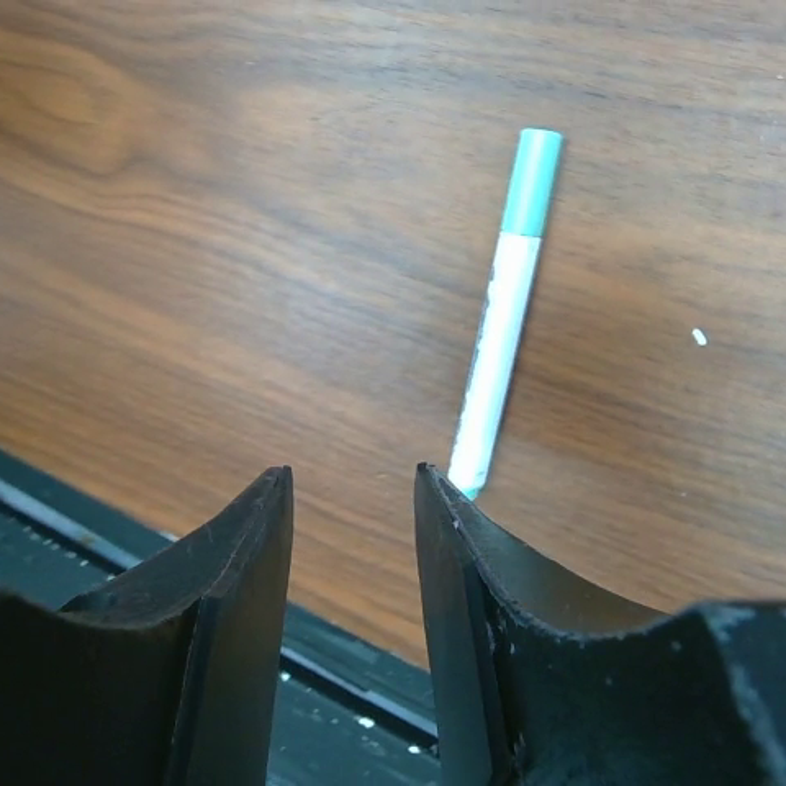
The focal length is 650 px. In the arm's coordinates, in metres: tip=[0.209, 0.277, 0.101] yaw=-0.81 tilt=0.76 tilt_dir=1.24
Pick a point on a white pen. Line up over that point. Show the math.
White pen: at (495, 361)
Where the gripper would land: (453, 403)
Error right in the image ≈ 0.016 m
Error up in the image ≈ 0.017 m
Image right, in the arm's axes = (cos(yaw), sin(yaw)) = (cos(-0.81), sin(-0.81)) = (0.689, -0.724)
Image up, in the arm's axes = (-sin(yaw), cos(yaw)) = (0.724, 0.689)
Move = error right × image right + error up × image up = 0.016 × (0.689, -0.724) + 0.017 × (0.724, 0.689) = (0.023, 0.000) m
Goal = tip + move = (0.209, 0.277) + (0.023, 0.000) = (0.232, 0.277) m
Length of the move = √(0.023² + 0.000²) = 0.023 m
Already lined up (within 0.02 m)? 0.023 ≥ 0.02, so no
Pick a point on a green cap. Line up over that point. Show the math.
Green cap: at (531, 177)
Where the gripper would land: (453, 403)
Error right in the image ≈ 0.025 m
Error up in the image ≈ 0.073 m
Image right, in the arm's axes = (cos(yaw), sin(yaw)) = (cos(-0.81), sin(-0.81)) = (0.689, -0.724)
Image up, in the arm's axes = (-sin(yaw), cos(yaw)) = (0.724, 0.689)
Move = error right × image right + error up × image up = 0.025 × (0.689, -0.724) + 0.073 × (0.724, 0.689) = (0.070, 0.032) m
Goal = tip + move = (0.209, 0.277) + (0.070, 0.032) = (0.279, 0.309) m
Length of the move = √(0.070² + 0.032²) = 0.077 m
Already lined up (within 0.02 m)? 0.077 ≥ 0.02, so no
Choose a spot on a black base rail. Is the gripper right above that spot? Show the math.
Black base rail: at (17, 492)
Where the gripper would land: (453, 403)
Error right in the image ≈ -0.235 m
Error up in the image ≈ -0.071 m
Image right, in the arm's axes = (cos(yaw), sin(yaw)) = (cos(-0.81), sin(-0.81)) = (0.689, -0.724)
Image up, in the arm's axes = (-sin(yaw), cos(yaw)) = (0.724, 0.689)
Move = error right × image right + error up × image up = -0.235 × (0.689, -0.724) + (-0.071) × (0.724, 0.689) = (-0.213, 0.121) m
Goal = tip + move = (0.209, 0.277) + (-0.213, 0.121) = (-0.004, 0.398) m
Length of the move = √((-0.213)² + 0.121²) = 0.245 m
Lined up (within 0.02 m)? 0.245 ≥ 0.02, so no
